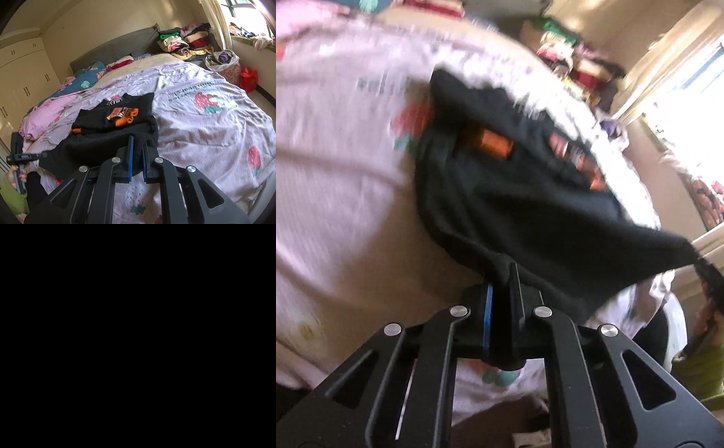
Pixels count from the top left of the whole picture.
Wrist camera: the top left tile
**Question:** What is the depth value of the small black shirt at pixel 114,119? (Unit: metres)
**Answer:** 0.369m

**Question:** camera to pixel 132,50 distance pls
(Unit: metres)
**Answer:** 1.832m

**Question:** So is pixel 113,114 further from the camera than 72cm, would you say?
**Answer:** no

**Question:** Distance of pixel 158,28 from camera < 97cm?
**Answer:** no

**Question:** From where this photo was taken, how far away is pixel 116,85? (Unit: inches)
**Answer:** 30.0in

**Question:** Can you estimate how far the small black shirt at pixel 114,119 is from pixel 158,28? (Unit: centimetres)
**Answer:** 214.8cm

